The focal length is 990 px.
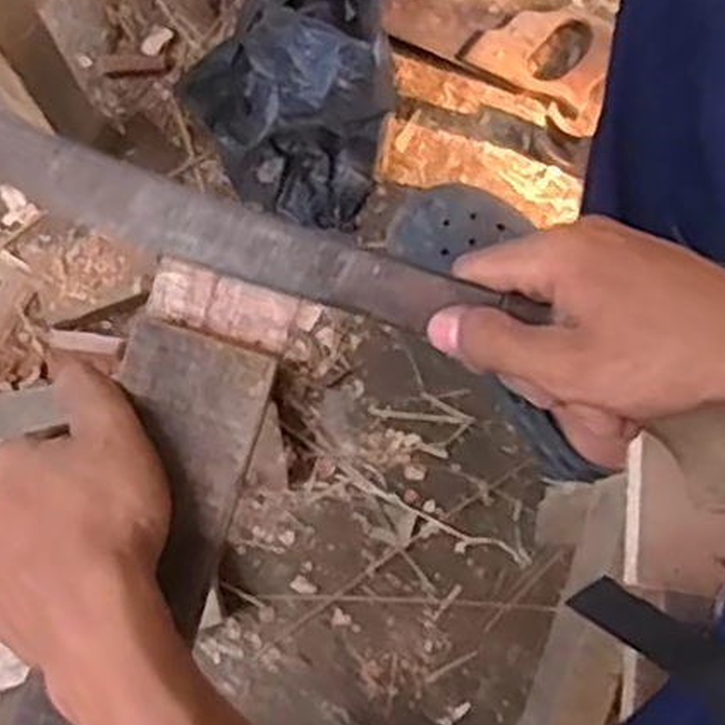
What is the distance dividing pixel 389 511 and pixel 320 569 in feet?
0.229

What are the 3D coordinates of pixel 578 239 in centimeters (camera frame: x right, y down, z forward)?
(8.0, -4.6, 36.9)

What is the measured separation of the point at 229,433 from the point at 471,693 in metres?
0.447

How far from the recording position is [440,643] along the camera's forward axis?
0.772 m

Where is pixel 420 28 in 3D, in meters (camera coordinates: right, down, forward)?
(0.050, -0.292, 0.856)

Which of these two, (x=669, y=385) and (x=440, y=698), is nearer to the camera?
(x=669, y=385)

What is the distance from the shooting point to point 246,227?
387 millimetres

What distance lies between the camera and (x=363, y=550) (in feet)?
2.555

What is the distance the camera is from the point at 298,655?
752 mm

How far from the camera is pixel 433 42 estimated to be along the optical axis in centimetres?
85.5

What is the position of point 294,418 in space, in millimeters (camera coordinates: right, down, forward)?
(-55, 45, 794)

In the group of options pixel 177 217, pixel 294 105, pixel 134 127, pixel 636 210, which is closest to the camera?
pixel 177 217

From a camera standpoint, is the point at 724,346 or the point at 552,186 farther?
the point at 552,186

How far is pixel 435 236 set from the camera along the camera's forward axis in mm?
767

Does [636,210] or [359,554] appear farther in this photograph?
[359,554]

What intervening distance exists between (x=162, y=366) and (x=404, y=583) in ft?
1.410

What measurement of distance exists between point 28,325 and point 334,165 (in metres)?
0.279

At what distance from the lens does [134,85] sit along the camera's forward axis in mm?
843

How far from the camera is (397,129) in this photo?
85.6 cm

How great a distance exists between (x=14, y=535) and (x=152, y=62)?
58.6 cm

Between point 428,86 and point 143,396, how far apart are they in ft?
1.815

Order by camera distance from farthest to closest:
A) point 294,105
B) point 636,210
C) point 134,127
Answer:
point 134,127, point 294,105, point 636,210

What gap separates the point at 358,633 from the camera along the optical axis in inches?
30.12
